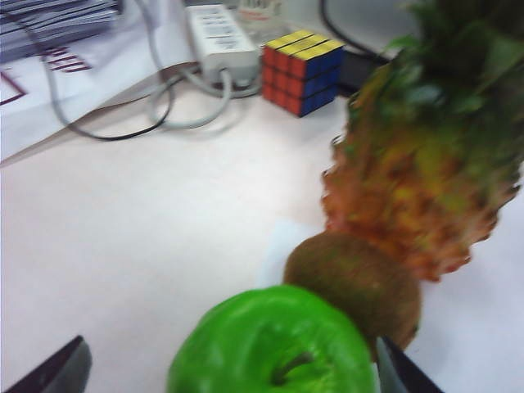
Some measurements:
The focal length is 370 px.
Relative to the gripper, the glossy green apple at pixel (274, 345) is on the right.
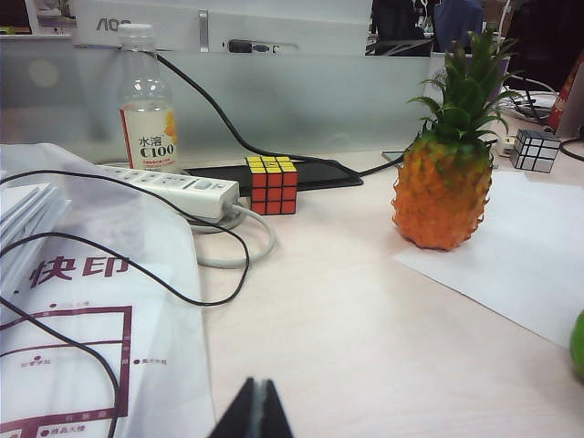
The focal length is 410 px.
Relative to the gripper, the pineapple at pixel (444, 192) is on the right.
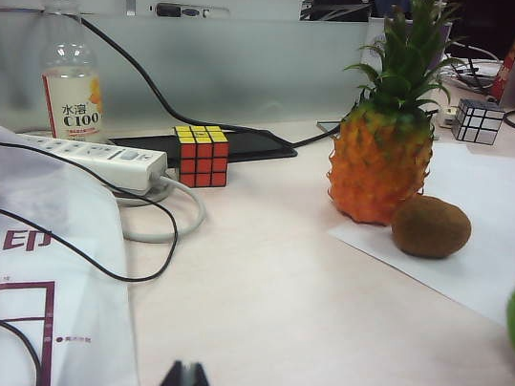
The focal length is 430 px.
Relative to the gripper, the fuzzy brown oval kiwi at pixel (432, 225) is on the right.
